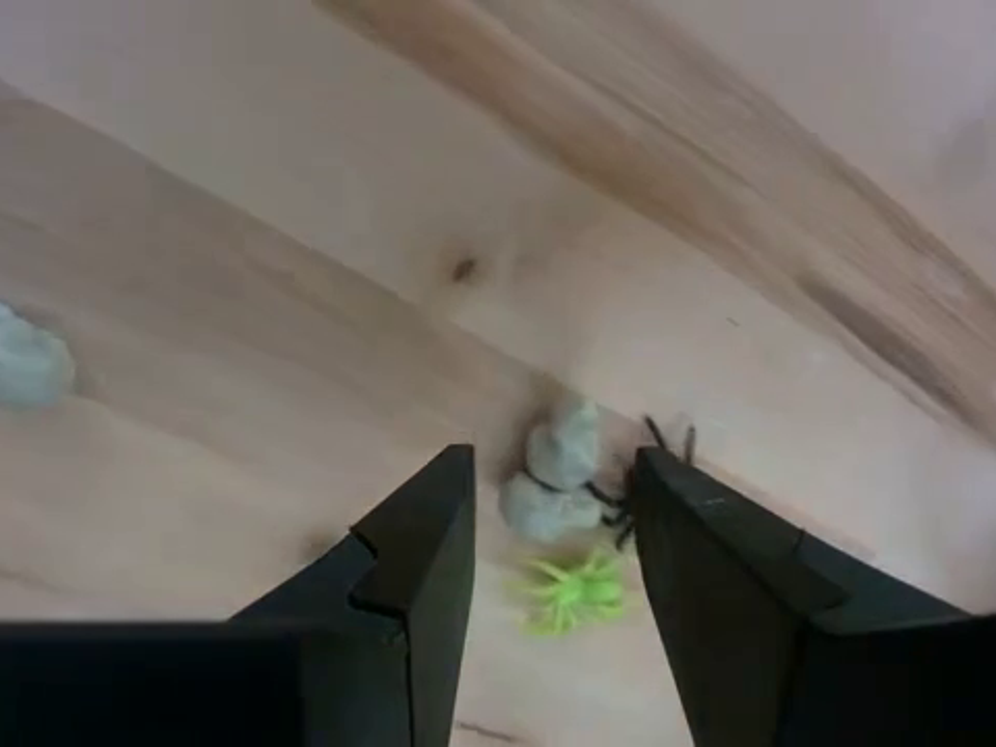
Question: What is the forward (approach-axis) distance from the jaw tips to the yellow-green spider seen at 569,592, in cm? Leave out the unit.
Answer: 2.5

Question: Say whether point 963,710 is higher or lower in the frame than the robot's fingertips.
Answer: lower

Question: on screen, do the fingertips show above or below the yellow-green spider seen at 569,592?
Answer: above

